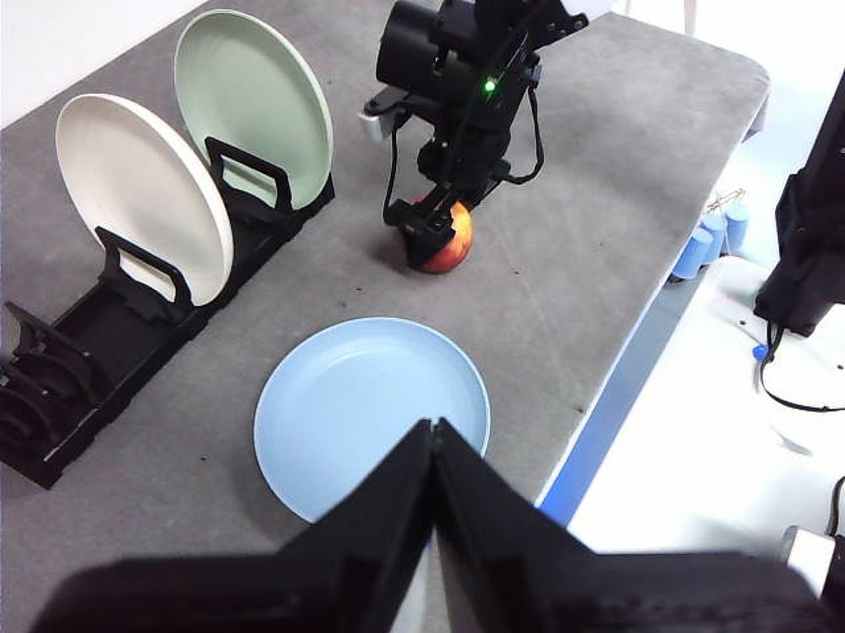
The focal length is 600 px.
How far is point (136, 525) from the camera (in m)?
0.486
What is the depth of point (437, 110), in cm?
49.4
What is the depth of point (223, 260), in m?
0.522
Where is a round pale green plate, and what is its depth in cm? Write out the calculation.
Location: (252, 99)
Opposite edges: (174, 57), (333, 145)
Size in pixels = √((333 − 174)² + (145 − 57)²) = 182 px
Actual size ≈ 18.9 cm
Depth = focal length × actual size / size in pixels = 600 × 18.9 / 182 = 62.3 cm
